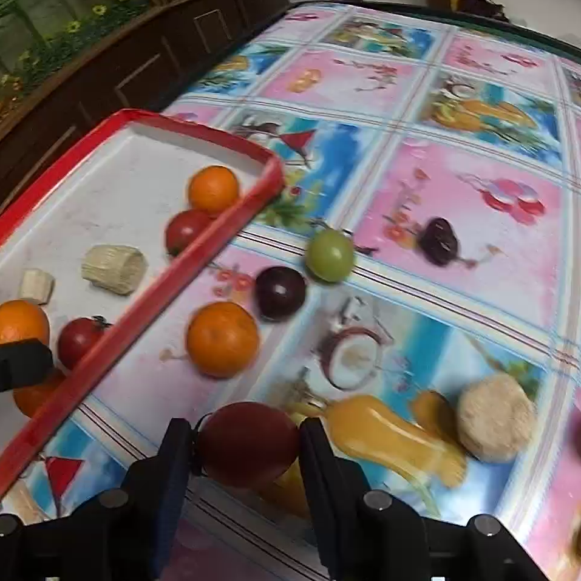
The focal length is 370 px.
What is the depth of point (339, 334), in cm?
18.1
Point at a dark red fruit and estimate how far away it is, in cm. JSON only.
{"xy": [248, 445], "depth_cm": 10.9}
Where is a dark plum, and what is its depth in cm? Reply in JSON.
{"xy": [280, 292], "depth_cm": 17.8}
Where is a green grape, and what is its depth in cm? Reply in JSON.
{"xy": [329, 255], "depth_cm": 17.9}
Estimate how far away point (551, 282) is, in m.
0.153
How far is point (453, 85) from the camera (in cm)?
24.8
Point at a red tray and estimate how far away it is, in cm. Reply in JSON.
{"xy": [150, 301], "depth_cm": 19.7}
